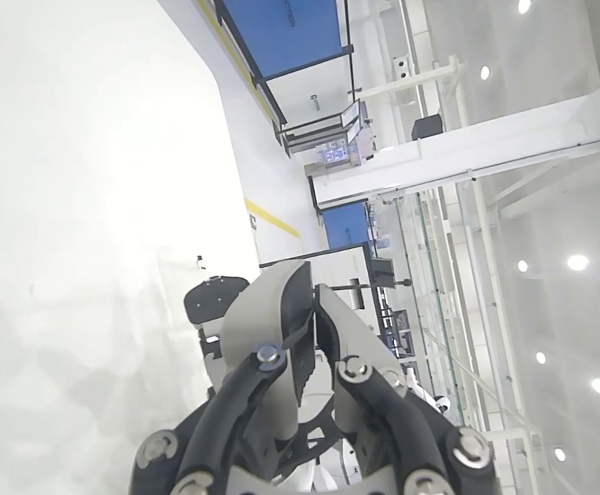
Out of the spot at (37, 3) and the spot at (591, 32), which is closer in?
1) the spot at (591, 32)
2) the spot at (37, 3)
2
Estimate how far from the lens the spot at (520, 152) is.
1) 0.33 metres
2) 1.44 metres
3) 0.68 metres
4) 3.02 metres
4
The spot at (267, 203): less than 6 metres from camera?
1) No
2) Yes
2
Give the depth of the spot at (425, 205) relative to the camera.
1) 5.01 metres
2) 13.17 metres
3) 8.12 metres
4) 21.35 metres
1
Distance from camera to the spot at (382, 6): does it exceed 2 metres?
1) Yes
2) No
1
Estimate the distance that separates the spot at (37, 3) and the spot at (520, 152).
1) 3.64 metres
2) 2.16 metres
1
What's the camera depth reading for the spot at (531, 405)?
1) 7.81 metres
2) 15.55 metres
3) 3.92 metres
3
